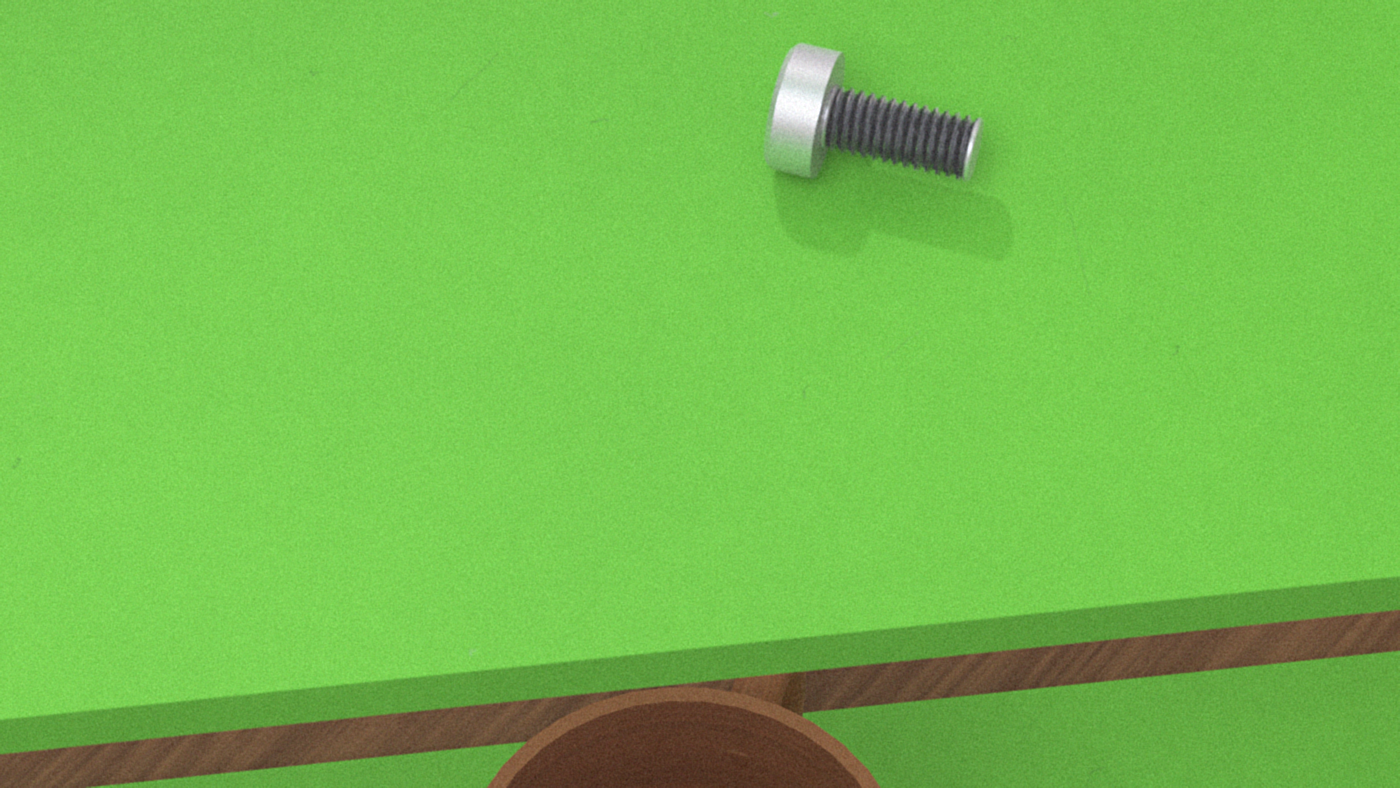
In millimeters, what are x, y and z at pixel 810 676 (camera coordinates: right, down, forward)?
(24, 61, 906)

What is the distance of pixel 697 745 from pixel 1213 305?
206 mm

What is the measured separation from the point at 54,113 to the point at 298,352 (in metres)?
0.06

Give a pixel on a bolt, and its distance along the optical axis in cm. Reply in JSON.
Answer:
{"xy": [858, 122], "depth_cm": 61.4}

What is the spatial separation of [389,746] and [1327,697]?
0.654 ft

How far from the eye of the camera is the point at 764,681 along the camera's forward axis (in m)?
0.79

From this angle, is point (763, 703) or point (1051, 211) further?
point (763, 703)

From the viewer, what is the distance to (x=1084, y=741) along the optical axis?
0.89 meters

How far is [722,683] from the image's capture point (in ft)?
2.97

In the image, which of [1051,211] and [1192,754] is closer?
[1051,211]

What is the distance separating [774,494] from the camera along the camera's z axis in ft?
1.93

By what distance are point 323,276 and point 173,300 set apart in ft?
0.07

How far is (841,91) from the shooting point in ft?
2.02

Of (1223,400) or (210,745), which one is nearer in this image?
(1223,400)

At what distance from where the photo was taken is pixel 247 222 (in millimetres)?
616

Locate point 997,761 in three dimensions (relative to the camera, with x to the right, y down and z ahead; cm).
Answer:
(6.2, 7.7, 88.3)

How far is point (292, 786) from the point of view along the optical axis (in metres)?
0.88

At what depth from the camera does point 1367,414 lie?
0.60 metres
